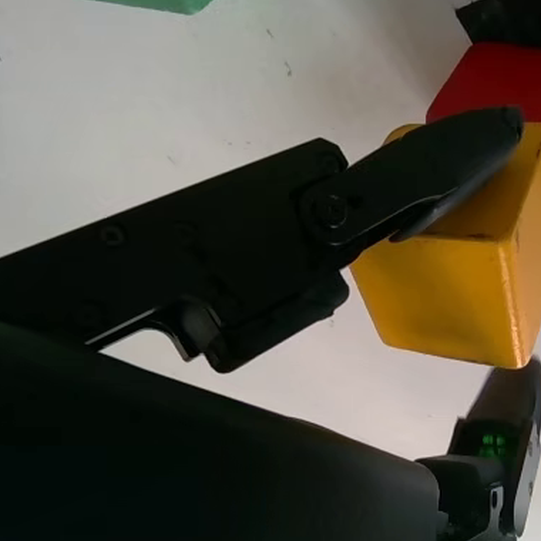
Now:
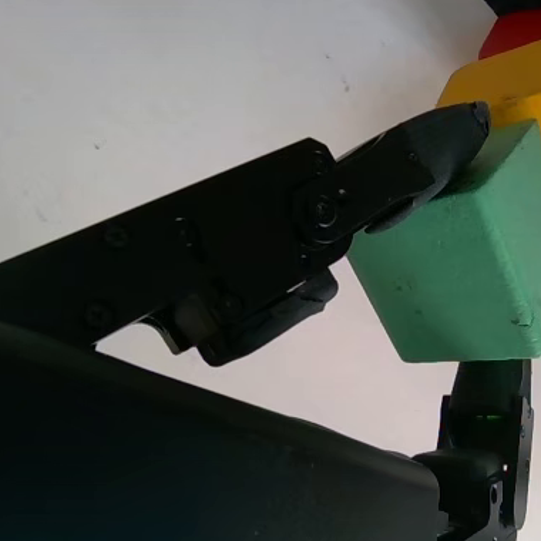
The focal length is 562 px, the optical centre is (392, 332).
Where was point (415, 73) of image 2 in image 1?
[369, 77]
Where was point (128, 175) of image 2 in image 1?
[40, 100]
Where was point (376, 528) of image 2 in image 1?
on the gripper
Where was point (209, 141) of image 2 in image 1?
[132, 89]
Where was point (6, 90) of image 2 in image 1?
out of view
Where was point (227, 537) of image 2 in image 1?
on the gripper
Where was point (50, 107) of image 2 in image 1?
out of view
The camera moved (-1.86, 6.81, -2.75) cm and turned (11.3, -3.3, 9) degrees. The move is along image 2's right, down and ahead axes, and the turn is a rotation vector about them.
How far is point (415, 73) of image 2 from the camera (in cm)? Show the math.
Match in image 1: (369, 77)
Lens distortion: small
Corrected for the turn = (369, 77) rotated by (-11.3, 3.3, -9) degrees = (373, 205)
Disparity in y = 205 - 73 = 132 px
Pixels from centre = 205 - 332 = -127 px
Depth = (focal length * move down - pixels from centre * move ahead) / disparity = (562 * 6.81 - (-127) * (-2.75)) / 132 = (3827.22 - 349.25) / 132 = 3477.97 / 132 = 26.3 cm
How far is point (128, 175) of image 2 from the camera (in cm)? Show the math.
Match in image 1: (40, 100)
Lens distortion: small
Corrected for the turn = (40, 100) rotated by (-11.3, 3.3, -9) degrees = (78, 276)
Disparity in y = 276 - 175 = 101 px
Pixels from centre = 276 - 332 = -56 px
Depth = (focal length * move down - pixels from centre * move ahead) / disparity = (562 * 6.81 - (-56) * (-2.75)) / 101 = (3827.22 - 154) / 101 = 3673.22 / 101 = 36.4 cm
